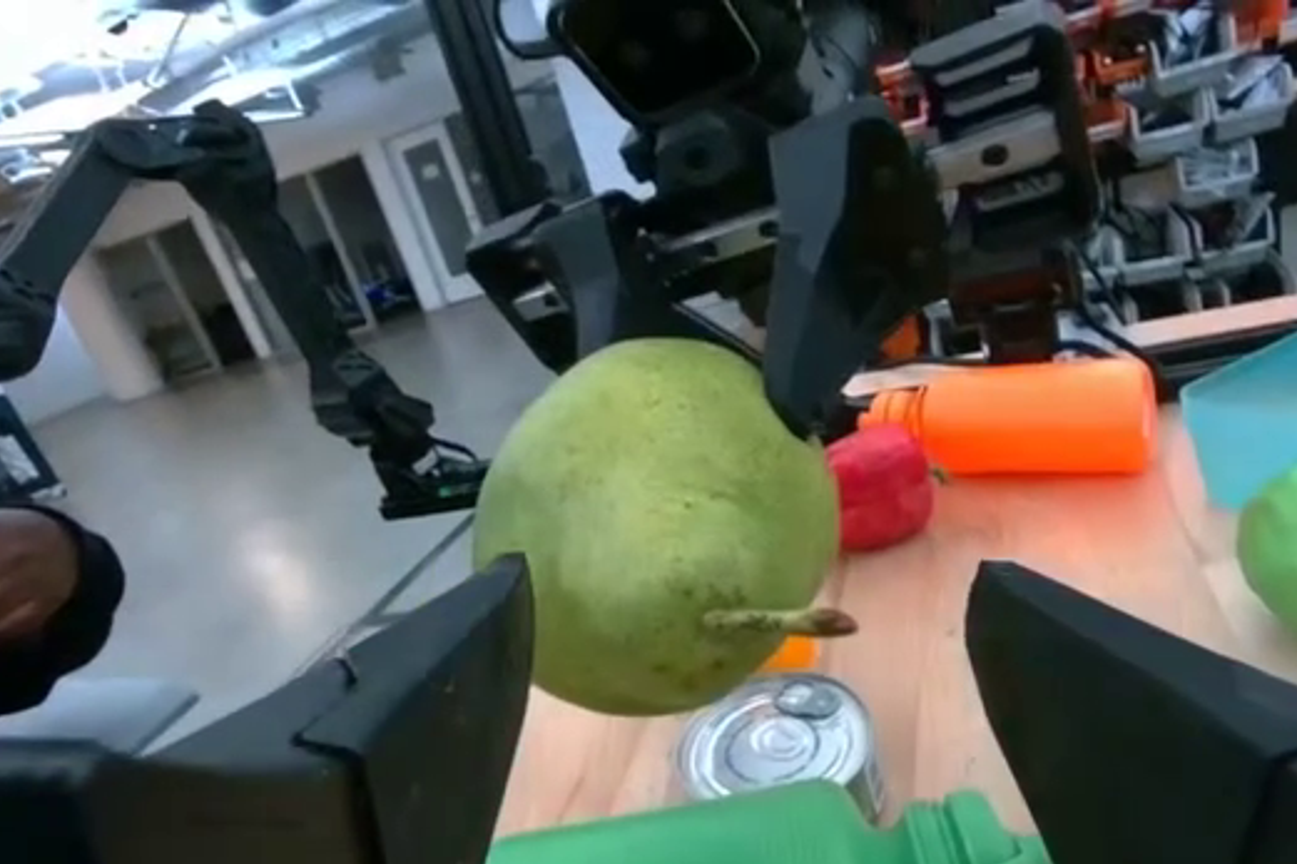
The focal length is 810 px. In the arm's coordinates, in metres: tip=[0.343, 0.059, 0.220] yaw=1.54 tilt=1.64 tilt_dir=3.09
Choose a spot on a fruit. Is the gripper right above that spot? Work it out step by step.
Fruit: at (655, 489)
Where the gripper would land: below the picture
Error right in the picture ≈ -0.011 m
Error up in the picture ≈ 0.030 m
Picture right, in the arm's axes = (cos(yaw), sin(yaw)) = (cos(1.54), sin(1.54)) = (0.031, 1.000)
Picture up, in the arm's axes = (-sin(yaw), cos(yaw)) = (-1.000, 0.031)
Move = error right · picture right + error up · picture up = -0.011 · (0.031, 1.000) + 0.030 · (-1.000, 0.031) = (-0.030, -0.010) m
Target = tip + move = (0.343, 0.059) + (-0.030, -0.010) = (0.313, 0.049) m
Length of the move = √((-0.030)² + (-0.010)²) = 0.032 m
Lined up (within 0.02 m)? 0.032 ≥ 0.02, so no
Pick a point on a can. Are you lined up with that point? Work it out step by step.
Can: at (790, 733)
Where the gripper would land: below the picture
Error right in the picture ≈ -0.006 m
Error up in the picture ≈ 0.194 m
Picture right, in the arm's axes = (cos(yaw), sin(yaw)) = (cos(1.54), sin(1.54)) = (0.031, 1.000)
Picture up, in the arm's axes = (-sin(yaw), cos(yaw)) = (-1.000, 0.031)
Move = error right · picture right + error up · picture up = -0.006 · (0.031, 1.000) + 0.194 · (-1.000, 0.031) = (-0.194, 0.000) m
Target = tip + move = (0.343, 0.059) + (-0.194, 0.000) = (0.149, 0.059) m
Length of the move = √((-0.194)² + 0.000²) = 0.194 m
Lined up (within 0.02 m)? 0.194 ≥ 0.02, so no
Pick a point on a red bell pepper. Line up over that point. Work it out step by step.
Red bell pepper: at (877, 461)
Where the gripper would land: below the picture
Error right in the picture ≈ 0.086 m
Error up in the picture ≈ 0.374 m
Picture right, in the arm's axes = (cos(yaw), sin(yaw)) = (cos(1.54), sin(1.54)) = (0.031, 1.000)
Picture up, in the arm's axes = (-sin(yaw), cos(yaw)) = (-1.000, 0.031)
Move = error right · picture right + error up · picture up = 0.086 · (0.031, 1.000) + 0.374 · (-1.000, 0.031) = (-0.371, 0.098) m
Target = tip + move = (0.343, 0.059) + (-0.371, 0.098) = (-0.028, 0.157) m
Length of the move = √((-0.371)² + 0.098²) = 0.384 m
Lined up already (within 0.02 m)? 0.384 ≥ 0.02, so no
